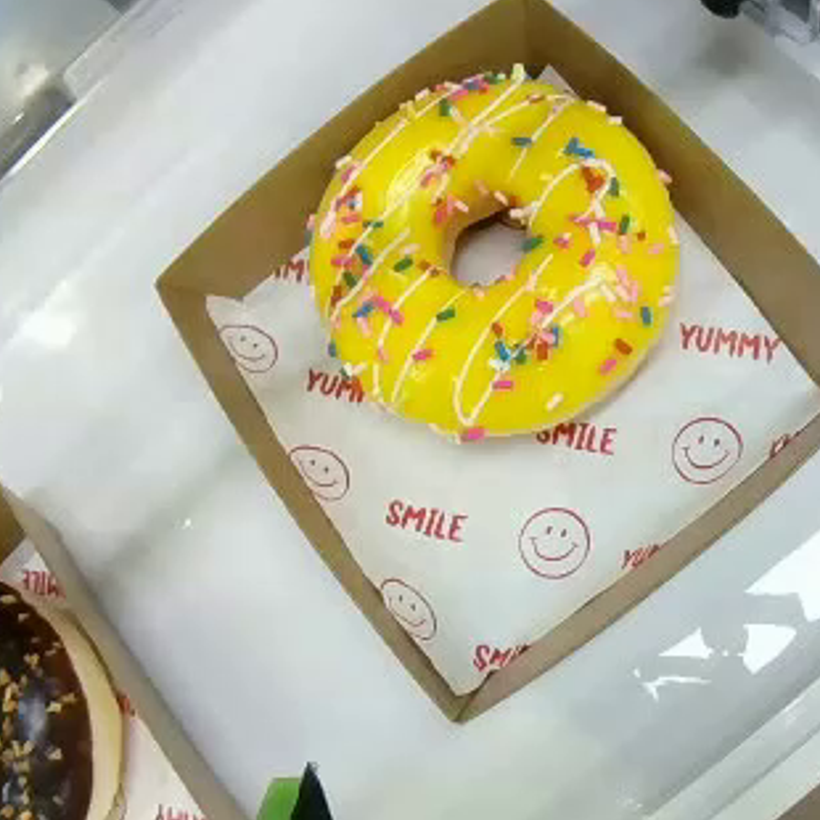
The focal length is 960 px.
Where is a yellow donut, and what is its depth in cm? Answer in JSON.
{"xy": [503, 358], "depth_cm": 21.7}
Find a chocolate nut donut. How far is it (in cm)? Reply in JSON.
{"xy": [3, 728], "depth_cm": 22.1}
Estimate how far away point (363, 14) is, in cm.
27.8
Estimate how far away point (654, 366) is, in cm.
24.3
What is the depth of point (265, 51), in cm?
28.2
